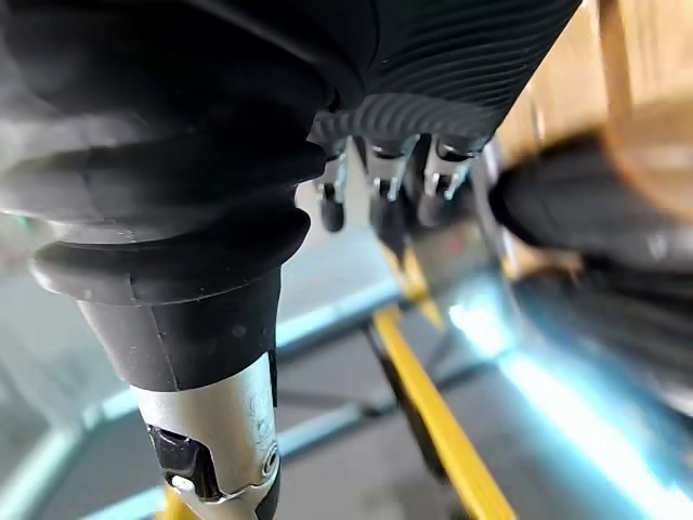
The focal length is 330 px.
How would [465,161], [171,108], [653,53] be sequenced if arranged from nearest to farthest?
[171,108], [465,161], [653,53]

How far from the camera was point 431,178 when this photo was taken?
0.513 ft

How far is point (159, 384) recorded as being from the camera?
0.071 metres

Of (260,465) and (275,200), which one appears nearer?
(275,200)

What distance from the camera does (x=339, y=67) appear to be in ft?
0.189

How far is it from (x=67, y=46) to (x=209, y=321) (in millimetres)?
47

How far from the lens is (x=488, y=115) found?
0.291 feet

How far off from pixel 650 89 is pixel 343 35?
0.283 metres

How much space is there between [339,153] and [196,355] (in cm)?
10.0

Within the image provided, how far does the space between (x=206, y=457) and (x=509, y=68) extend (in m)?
0.119

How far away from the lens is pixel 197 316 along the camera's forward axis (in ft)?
0.216

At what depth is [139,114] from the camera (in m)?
0.045

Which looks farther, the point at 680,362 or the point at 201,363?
the point at 680,362

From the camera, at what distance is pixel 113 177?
47mm

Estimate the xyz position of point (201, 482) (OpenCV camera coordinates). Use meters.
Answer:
(-0.036, 0.055, 0.086)

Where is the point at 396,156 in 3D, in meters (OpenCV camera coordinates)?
(0.028, -0.054, 0.152)

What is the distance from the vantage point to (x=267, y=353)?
0.278ft

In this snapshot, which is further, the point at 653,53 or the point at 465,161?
the point at 653,53

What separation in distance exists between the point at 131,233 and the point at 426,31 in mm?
65

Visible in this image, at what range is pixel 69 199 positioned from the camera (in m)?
0.049

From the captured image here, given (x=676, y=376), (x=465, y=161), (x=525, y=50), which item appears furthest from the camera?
(x=676, y=376)

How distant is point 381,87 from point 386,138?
0.021 m

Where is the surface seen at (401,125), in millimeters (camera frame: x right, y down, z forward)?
(17, -40, 89)
